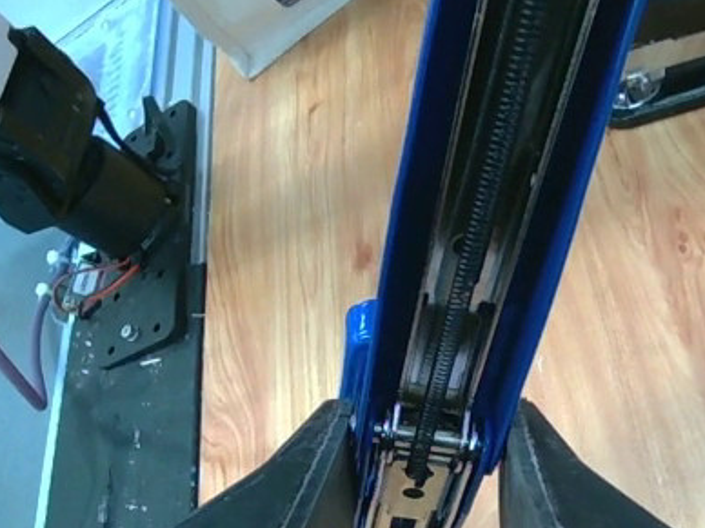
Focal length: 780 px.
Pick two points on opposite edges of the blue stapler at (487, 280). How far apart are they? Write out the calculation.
Actual size ≈ 2.4 cm
Endpoints: (384, 251), (552, 299)
Size in the image = √((552 - 384)² + (299 - 251)²) = 175 px
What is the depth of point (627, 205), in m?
0.337
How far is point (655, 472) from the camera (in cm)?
28.6
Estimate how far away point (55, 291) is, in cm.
55.0
